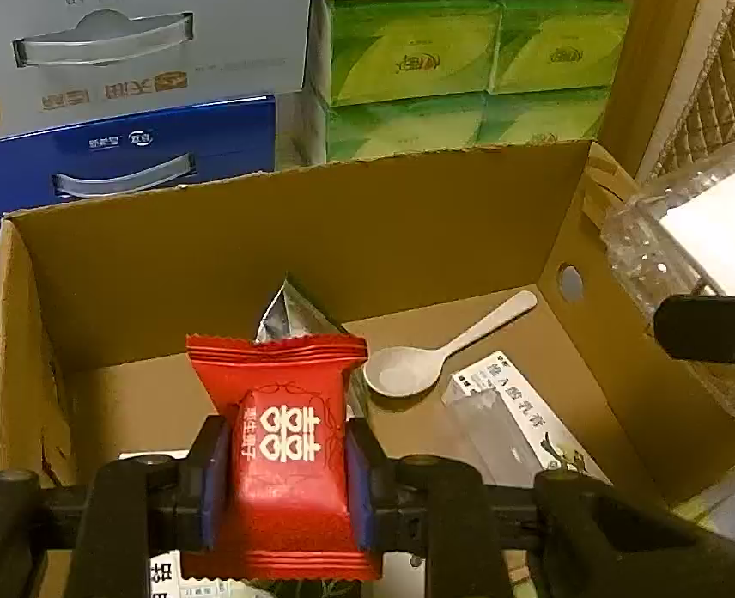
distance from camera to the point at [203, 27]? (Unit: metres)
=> Somewhere near 0.372 metres.
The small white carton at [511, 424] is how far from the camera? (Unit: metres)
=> The small white carton at [511, 424] sits about 0.316 metres away.
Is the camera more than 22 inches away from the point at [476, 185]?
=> no
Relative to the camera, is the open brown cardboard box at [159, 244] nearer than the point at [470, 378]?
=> yes
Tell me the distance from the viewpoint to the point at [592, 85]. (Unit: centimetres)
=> About 50.8 centimetres from the camera.
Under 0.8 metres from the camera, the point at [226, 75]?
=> yes
